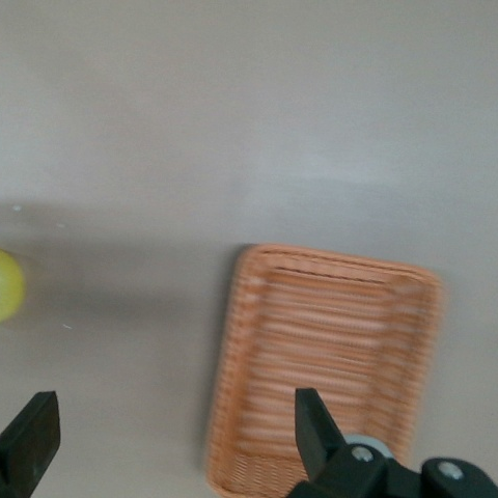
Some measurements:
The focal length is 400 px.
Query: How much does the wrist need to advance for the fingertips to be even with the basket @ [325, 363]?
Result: About 37.1 cm, forward only.
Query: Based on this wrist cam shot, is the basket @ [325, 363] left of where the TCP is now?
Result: no
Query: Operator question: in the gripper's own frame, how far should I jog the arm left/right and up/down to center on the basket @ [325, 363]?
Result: The gripper should go 18.1 cm to the right and 13.9 cm down.
